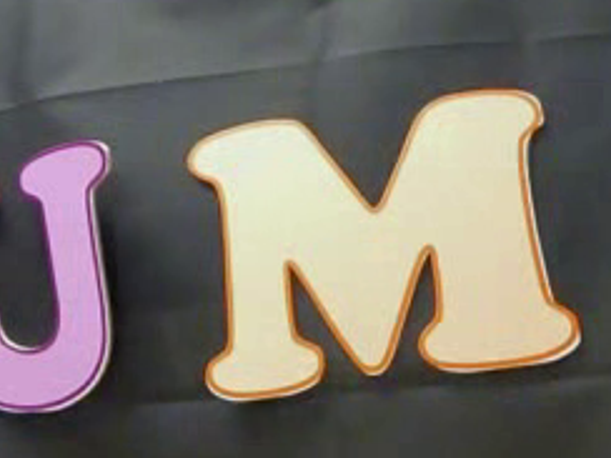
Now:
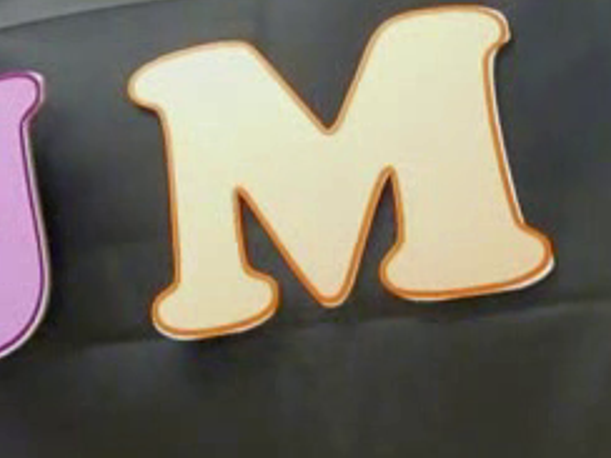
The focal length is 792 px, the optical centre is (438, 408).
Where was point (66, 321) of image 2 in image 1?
[124, 379]
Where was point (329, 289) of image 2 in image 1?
[371, 358]
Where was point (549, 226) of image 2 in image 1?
[577, 303]
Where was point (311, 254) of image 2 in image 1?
[355, 325]
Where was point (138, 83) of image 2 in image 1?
[197, 157]
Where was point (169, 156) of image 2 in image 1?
[224, 228]
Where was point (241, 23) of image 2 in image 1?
[293, 101]
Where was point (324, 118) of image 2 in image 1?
[369, 197]
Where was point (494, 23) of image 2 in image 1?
[529, 107]
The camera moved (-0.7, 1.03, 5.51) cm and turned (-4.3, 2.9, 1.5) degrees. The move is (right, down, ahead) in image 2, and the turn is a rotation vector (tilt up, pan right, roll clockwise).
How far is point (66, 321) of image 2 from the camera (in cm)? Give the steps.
Match in image 1: (124, 379)
Lens distortion: too large to triangulate
Estimated depth ~ 73.3 cm
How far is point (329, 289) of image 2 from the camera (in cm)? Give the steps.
Match in image 1: (371, 358)
Lens distortion: too large to triangulate
Estimated depth ~ 71.4 cm
